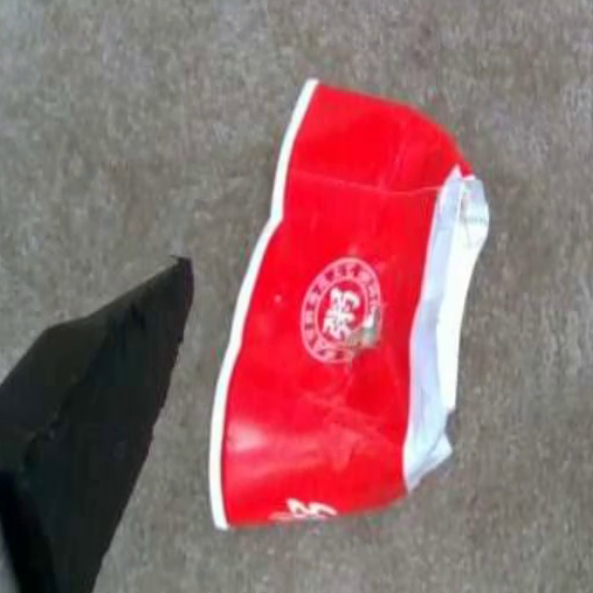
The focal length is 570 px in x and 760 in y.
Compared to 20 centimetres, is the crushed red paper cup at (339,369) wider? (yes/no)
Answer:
No
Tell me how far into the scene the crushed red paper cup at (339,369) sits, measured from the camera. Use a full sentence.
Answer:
The crushed red paper cup at (339,369) sits 23.8 centimetres from the camera.
